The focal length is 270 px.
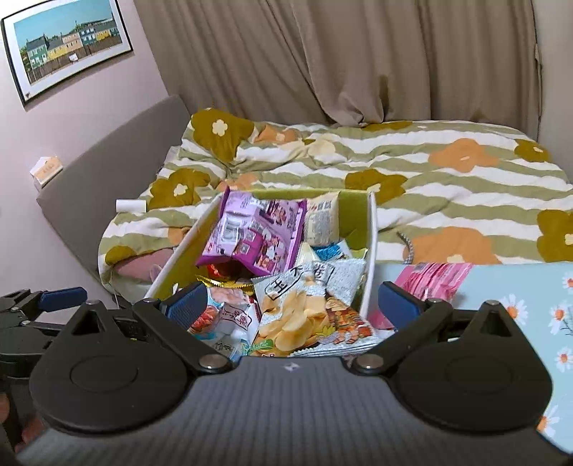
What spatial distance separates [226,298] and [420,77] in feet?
4.335

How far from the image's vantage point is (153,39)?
1.205 m

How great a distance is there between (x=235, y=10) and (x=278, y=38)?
0.296 meters

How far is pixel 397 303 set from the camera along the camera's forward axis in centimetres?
10.7

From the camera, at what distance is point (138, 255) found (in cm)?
80.3

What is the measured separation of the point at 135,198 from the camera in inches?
45.34

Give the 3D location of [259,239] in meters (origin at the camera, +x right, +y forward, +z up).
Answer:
(-0.034, 0.284, -0.018)

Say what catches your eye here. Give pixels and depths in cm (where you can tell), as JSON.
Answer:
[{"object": "daisy-print tabletop", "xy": [519, 283]}, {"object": "pink packet", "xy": [433, 280], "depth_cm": 28.3}, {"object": "grey chip bag", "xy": [312, 308], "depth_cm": 18.4}, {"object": "purple snack packet", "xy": [254, 229], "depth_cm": 28.6}, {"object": "bed", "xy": [430, 172], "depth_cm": 80.0}, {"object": "white box", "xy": [372, 251], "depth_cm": 27.5}]

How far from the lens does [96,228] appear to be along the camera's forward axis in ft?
3.224

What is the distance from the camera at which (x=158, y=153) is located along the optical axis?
129.1cm

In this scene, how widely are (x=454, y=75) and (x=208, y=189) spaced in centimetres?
128.4

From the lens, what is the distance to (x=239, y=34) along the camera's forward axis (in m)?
1.162

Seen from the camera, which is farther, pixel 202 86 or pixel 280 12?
pixel 202 86

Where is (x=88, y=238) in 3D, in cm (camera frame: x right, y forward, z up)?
(-91.5, 95.6, -7.3)

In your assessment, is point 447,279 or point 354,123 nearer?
point 447,279

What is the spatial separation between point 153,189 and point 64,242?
1.642 feet

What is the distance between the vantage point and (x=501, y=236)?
21.83 inches

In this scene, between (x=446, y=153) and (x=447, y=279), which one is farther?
(x=446, y=153)
